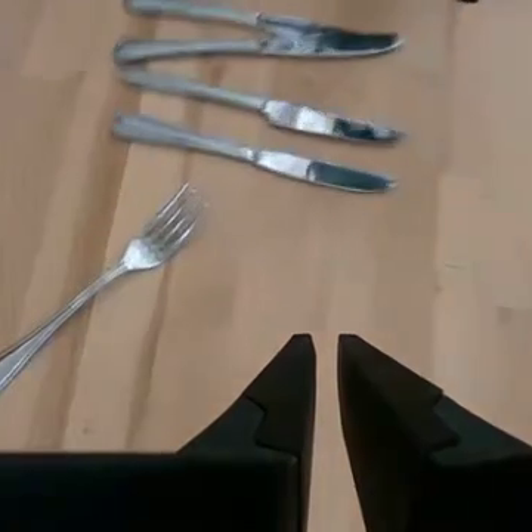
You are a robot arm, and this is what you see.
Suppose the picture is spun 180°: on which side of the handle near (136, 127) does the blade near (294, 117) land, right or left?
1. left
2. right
1
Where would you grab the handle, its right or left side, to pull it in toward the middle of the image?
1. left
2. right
2
